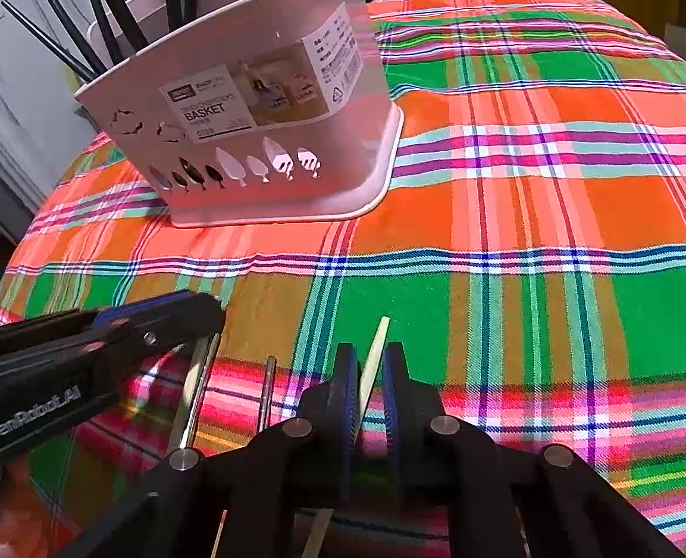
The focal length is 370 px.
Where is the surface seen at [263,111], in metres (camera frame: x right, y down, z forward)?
(-0.033, -0.067, 0.134)

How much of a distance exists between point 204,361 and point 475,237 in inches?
5.02

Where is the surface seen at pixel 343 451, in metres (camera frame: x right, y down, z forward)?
(0.000, 0.039, 0.077)

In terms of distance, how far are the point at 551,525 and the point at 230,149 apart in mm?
178

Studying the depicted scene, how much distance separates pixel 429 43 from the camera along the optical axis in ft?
0.807

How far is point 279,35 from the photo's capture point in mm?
103

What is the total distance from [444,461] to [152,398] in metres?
0.139

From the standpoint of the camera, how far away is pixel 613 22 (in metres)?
0.204

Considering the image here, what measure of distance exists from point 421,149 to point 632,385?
0.150m

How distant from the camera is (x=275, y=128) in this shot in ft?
0.464

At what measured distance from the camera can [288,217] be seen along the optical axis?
186mm

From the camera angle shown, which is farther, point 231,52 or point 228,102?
point 228,102

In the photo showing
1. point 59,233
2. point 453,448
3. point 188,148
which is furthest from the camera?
point 59,233

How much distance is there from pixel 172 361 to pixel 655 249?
219 millimetres

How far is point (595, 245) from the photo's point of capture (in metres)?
0.119

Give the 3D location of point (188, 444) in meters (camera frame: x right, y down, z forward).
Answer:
(-0.065, 0.069, 0.132)

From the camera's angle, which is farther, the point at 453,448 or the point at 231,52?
the point at 231,52

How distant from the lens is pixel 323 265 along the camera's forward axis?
0.528 ft

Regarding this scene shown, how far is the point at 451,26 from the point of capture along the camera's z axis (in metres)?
0.252

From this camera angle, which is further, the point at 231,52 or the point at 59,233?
the point at 59,233

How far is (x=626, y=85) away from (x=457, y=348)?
8.16 inches

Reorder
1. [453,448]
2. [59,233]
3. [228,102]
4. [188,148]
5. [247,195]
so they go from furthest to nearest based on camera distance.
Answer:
[59,233]
[247,195]
[188,148]
[228,102]
[453,448]

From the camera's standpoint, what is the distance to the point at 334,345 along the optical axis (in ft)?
0.453
